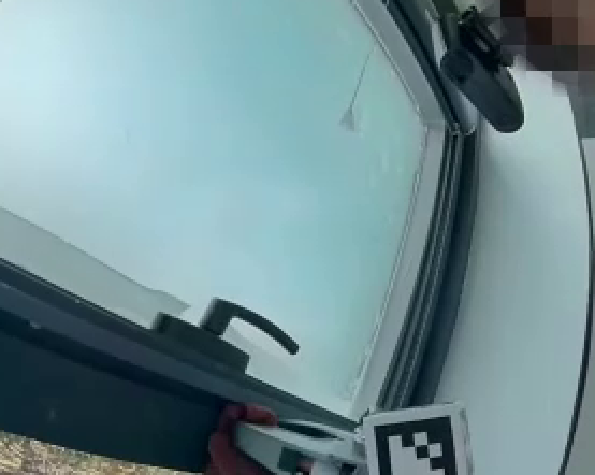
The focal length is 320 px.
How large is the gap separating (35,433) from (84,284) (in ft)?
0.447

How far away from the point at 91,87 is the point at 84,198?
11.2cm

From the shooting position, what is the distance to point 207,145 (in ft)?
1.190

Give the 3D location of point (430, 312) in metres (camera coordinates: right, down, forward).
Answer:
(0.260, 0.135, 0.618)

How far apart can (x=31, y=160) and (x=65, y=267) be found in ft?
0.328

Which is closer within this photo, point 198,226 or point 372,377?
point 198,226

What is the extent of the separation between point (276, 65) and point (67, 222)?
357mm

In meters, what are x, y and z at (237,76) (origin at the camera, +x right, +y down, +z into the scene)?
(-0.068, -0.206, 0.405)

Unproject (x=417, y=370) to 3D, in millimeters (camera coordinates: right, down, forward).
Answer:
(231, 234, 569)

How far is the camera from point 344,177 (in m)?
0.566

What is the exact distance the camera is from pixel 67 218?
0.243m

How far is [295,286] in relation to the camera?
456 millimetres

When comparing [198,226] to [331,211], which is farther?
[331,211]

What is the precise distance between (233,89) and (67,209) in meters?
0.249

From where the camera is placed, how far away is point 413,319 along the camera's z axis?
0.617 metres

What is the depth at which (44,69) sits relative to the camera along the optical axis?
237mm

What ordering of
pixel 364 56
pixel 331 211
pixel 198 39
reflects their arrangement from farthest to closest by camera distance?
pixel 364 56, pixel 331 211, pixel 198 39

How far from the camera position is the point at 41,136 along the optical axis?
0.233 meters

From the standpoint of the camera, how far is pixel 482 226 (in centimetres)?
74.1

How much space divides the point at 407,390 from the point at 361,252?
25.9 cm

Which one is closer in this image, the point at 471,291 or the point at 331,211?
the point at 331,211

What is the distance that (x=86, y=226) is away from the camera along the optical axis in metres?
0.255

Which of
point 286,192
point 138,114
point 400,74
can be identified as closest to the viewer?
point 138,114
